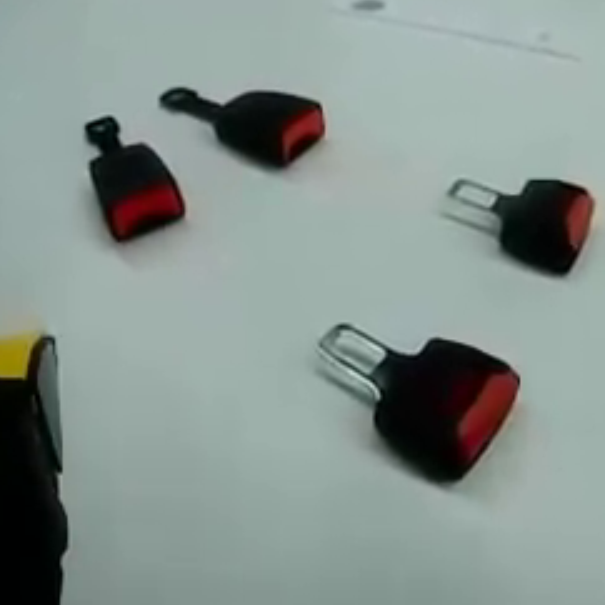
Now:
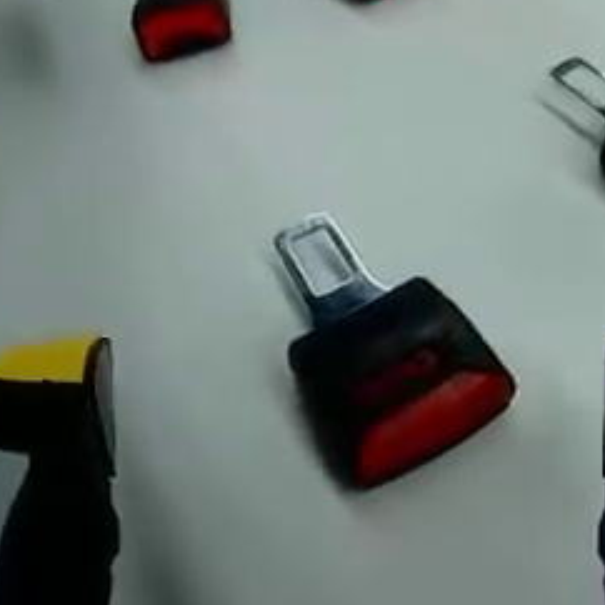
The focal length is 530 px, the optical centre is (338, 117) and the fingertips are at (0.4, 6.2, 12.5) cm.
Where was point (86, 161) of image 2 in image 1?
[105, 333]
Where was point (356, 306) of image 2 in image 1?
[410, 359]
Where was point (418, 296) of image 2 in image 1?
[443, 345]
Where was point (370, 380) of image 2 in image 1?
[449, 394]
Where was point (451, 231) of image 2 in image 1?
[417, 309]
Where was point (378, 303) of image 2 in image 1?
[422, 358]
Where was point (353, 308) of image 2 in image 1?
[411, 359]
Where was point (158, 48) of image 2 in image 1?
[127, 229]
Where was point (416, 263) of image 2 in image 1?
[414, 335]
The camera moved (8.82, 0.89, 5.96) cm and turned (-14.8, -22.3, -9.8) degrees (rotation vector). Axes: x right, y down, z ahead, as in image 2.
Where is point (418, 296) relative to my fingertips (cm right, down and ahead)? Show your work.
In image 1: (443, 345)
Lens distortion: large, but it mostly cancels out here
Corrected for the turn = (443, 345) rotated by (14.8, 22.3, 9.8) degrees = (633, 250)
Parallax in x = 633 − 418 = 215 px
Pixels from centre = 633 − 338 = 295 px
Depth = (focal length × move right − pixels from centre × move ahead) / parallax = (530 × 8.82 − 295 × 5.96) / 215 = (4674.6 − 1758.2) / 215 = 2916.4 / 215 = 13.6 cm
Right of the camera ≈ 2.1 cm
Down from the camera ≈ 4.8 cm
Offset = (right, down, depth) − fingertips = (2.1, 4.8, 13.6) − (0.4, 6.2, 12.5) = (1.7, -1.4, 1.1) cm
Would closing now pinch that exact spot? maybe
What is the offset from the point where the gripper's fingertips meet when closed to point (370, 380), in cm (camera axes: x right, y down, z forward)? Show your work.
In image 1: (449, 394)
Lens distortion: large, but it mostly cancels out here
Corrected for the turn = (449, 394) rotated by (14.8, 22.3, 9.8) degrees = (627, 297)
Parallax in x = 627 − 370 = 257 px
Pixels from centre = 627 − 338 = 289 px
Depth = (focal length × move right − pixels from centre × move ahead) / parallax = (530 × 8.82 − 289 × 5.96) / 257 = (4674.6 − 1722.44) / 257 = 2952.16 / 257 = 11.5 cm
Right of the camera ≈ 0.7 cm
Down from the camera ≈ 6.3 cm
Offset = (right, down, depth) − fingertips = (0.7, 6.3, 11.5) − (0.4, 6.2, 12.5) = (0.3, 0.1, -1.0) cm
Would closing now pinch that exact spot? yes
